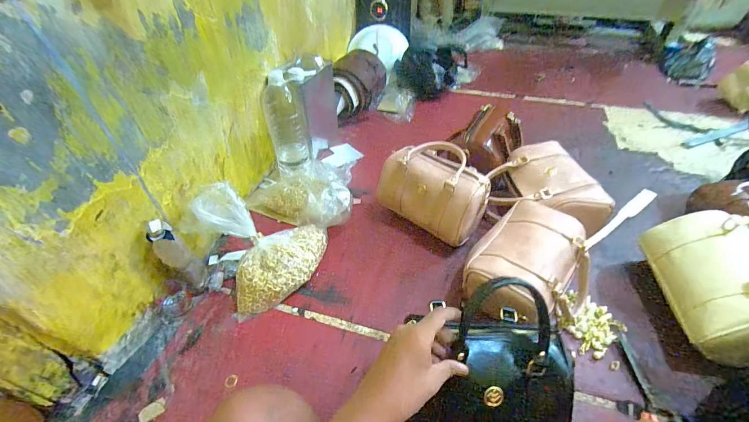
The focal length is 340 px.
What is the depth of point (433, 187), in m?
0.650
